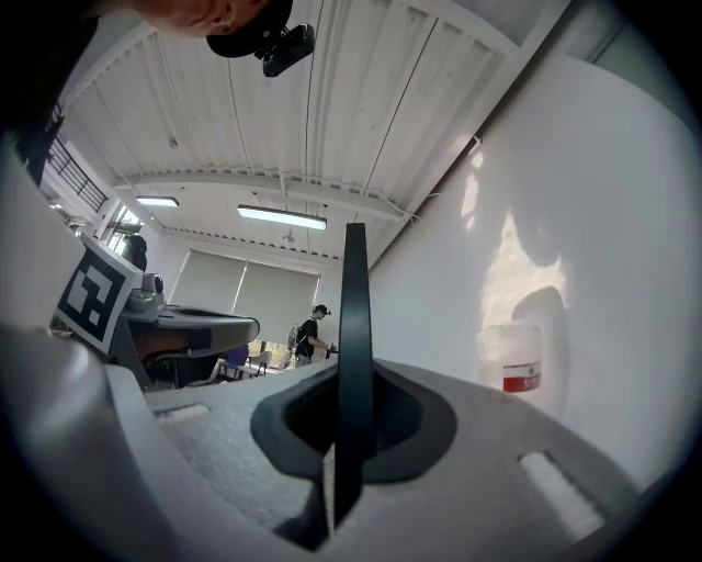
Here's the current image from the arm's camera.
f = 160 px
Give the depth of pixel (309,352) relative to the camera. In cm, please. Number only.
268
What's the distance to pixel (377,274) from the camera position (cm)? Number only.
322
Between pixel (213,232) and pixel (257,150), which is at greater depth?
pixel (213,232)
